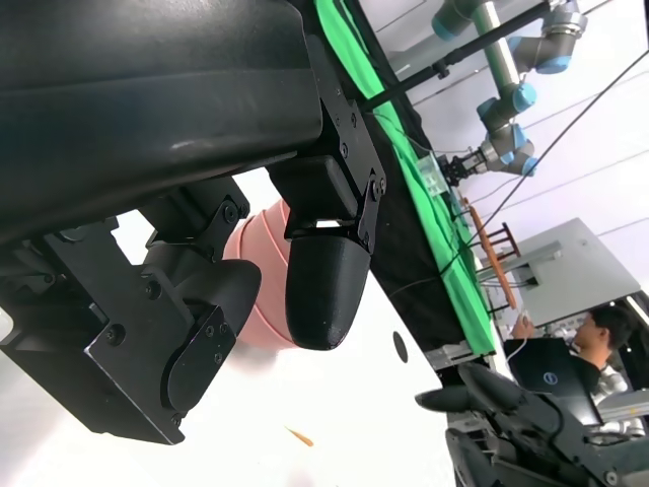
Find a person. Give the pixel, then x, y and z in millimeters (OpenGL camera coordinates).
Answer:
[598,335], at (1044, -358, -1548)

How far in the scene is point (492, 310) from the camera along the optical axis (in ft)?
4.63

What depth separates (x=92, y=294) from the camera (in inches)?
3.07

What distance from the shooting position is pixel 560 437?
224 mm

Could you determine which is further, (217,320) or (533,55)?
(533,55)

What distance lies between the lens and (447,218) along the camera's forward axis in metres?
1.33

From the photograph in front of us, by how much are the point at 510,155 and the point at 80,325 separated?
5.215 feet

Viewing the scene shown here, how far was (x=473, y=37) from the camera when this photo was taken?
1572mm

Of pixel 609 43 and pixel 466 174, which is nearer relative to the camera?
pixel 466 174

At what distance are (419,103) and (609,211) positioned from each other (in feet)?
3.73

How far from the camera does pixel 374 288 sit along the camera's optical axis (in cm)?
73.0

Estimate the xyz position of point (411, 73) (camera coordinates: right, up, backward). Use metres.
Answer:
(0.357, 0.749, -1.765)

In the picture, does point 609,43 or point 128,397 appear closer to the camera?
point 128,397

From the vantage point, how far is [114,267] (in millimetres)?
84

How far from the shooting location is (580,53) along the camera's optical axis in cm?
178.7

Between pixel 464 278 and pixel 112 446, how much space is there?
1.15m

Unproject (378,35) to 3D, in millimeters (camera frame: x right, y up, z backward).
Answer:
(233, 1002, -1920)

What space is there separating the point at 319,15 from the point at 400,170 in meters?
0.40
